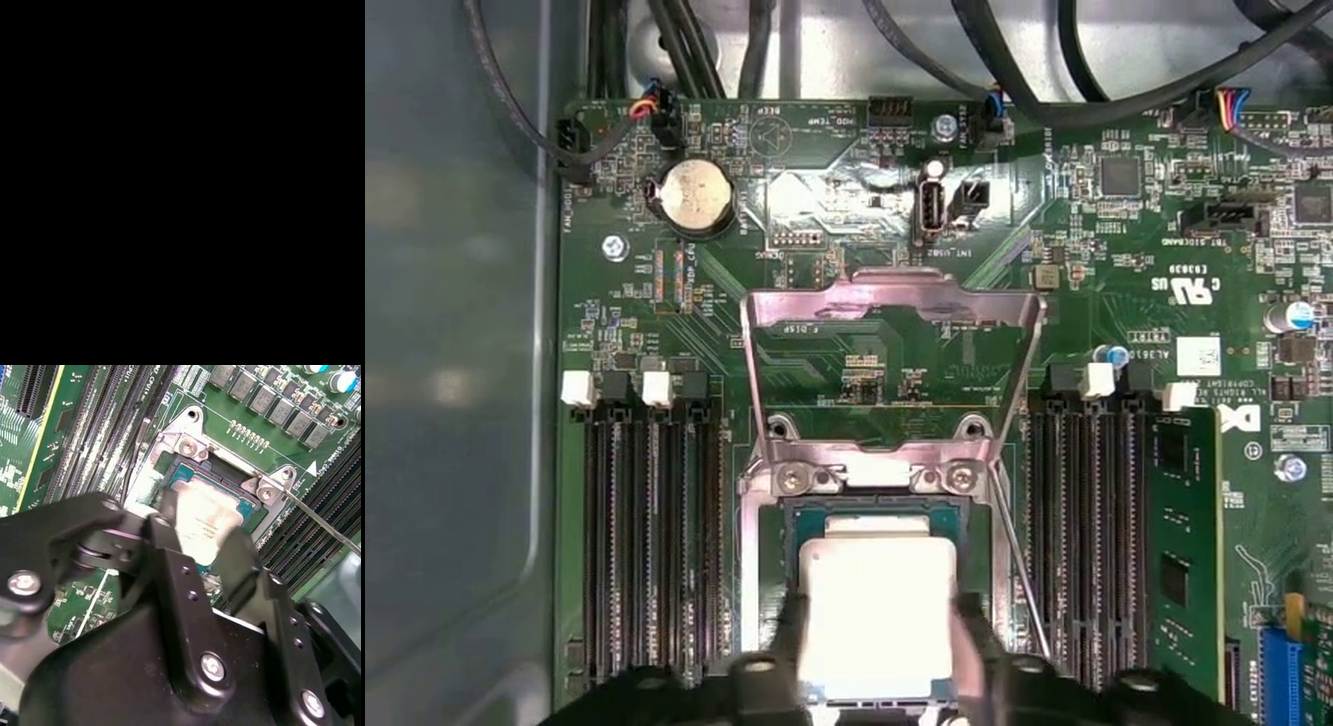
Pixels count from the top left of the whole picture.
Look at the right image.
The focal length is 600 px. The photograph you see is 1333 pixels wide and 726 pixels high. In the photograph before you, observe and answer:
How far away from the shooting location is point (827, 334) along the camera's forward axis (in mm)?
172

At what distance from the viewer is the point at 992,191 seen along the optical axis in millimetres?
174

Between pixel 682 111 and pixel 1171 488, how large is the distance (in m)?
0.172

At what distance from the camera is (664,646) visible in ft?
0.546

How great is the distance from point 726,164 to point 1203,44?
0.514 ft

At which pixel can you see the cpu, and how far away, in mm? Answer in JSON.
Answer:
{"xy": [876, 605], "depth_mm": 158}

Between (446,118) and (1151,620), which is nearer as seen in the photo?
(446,118)

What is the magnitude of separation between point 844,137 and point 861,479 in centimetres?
9.9

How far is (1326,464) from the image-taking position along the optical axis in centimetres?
17.4

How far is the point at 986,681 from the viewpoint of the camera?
0.107 meters

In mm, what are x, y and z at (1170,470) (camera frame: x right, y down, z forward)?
(85, 26, 157)

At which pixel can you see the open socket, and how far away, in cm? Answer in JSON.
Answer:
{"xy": [795, 520], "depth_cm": 16.5}

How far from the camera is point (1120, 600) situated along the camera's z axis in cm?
16.7

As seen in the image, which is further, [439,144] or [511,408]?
[511,408]

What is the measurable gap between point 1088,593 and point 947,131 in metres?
0.138

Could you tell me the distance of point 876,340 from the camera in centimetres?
17.2

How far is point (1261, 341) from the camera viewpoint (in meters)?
0.174

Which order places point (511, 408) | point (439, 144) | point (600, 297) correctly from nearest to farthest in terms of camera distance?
1. point (439, 144)
2. point (511, 408)
3. point (600, 297)

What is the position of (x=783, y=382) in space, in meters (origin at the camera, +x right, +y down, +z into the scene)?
(-0.018, 0.003, 0.171)
